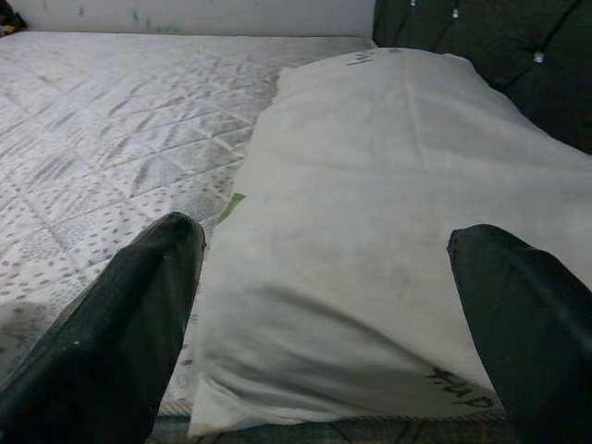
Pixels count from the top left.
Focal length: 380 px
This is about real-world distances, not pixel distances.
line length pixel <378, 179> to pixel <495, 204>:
8 cm
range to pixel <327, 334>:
23 cm
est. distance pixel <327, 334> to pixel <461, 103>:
24 cm
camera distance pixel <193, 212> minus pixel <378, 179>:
22 cm
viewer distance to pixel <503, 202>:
24 cm
